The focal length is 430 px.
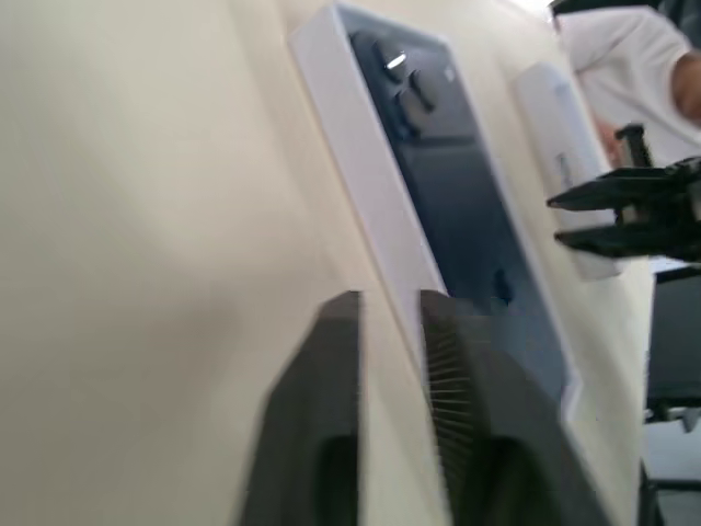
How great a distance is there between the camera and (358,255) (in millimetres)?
154

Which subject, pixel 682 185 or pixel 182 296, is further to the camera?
pixel 682 185

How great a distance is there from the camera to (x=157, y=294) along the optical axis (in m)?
0.093

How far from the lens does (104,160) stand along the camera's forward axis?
95mm

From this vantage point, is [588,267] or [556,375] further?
[588,267]

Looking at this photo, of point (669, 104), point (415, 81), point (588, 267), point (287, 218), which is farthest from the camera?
point (669, 104)

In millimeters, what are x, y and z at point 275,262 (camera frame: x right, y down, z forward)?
(-21, -1, 121)

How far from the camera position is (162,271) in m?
0.096

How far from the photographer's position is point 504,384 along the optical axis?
0.220 ft

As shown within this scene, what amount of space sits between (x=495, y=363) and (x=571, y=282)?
0.287 m

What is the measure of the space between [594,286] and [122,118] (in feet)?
1.215

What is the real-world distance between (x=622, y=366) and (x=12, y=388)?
0.391 m

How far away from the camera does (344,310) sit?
0.084 m

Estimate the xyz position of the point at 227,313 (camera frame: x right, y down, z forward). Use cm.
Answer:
(-2.9, 1.2, 10.1)

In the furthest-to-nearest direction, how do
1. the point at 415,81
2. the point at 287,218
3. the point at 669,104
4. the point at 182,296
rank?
1. the point at 669,104
2. the point at 415,81
3. the point at 287,218
4. the point at 182,296

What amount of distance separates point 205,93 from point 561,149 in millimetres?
332

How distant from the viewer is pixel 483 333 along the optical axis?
79mm

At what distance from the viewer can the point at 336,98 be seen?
153mm

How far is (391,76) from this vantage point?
0.173 meters

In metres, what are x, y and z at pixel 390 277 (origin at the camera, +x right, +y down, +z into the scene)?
(0.014, 0.005, 0.157)

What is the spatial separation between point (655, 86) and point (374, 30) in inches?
40.93

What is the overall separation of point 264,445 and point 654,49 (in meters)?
1.196
